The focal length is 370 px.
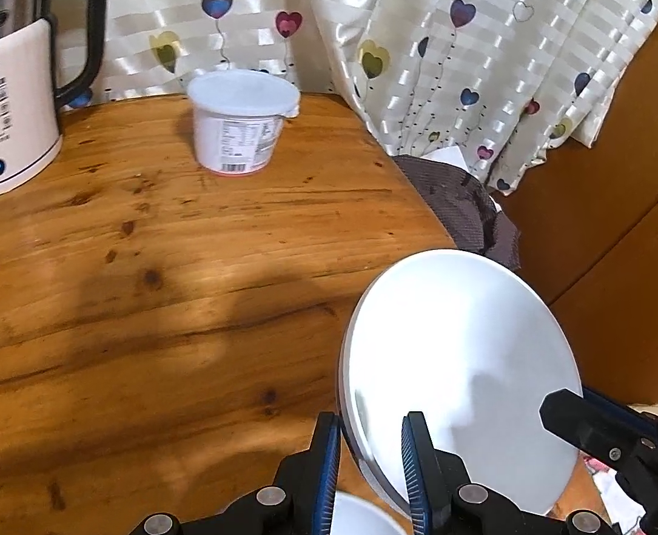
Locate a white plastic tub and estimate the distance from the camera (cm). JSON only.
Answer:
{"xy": [240, 119], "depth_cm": 33.2}

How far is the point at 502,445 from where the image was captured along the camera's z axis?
137 mm

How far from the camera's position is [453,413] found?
149mm

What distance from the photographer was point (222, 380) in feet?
0.815

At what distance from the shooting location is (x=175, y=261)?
11.91 inches

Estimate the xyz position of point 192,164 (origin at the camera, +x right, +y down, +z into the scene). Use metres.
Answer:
(-0.154, -0.120, 0.392)

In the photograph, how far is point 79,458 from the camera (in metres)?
0.182

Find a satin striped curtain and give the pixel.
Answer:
[430,31]

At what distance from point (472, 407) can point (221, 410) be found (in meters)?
0.166

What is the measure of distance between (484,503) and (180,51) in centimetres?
63.1

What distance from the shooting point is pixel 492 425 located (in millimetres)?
144

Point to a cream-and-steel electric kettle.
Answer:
(6, 98)

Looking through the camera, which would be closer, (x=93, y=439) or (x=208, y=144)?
(x=93, y=439)

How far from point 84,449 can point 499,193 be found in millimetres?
1099

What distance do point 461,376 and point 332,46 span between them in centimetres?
50.2

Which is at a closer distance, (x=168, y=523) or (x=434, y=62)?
(x=168, y=523)

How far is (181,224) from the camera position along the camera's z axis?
33.1 cm

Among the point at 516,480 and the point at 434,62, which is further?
the point at 434,62

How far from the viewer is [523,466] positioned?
126 millimetres

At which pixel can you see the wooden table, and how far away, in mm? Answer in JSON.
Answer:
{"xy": [127, 298], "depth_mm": 268}

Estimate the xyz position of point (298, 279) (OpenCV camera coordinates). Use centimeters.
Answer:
(-2.7, 1.0, 32.4)
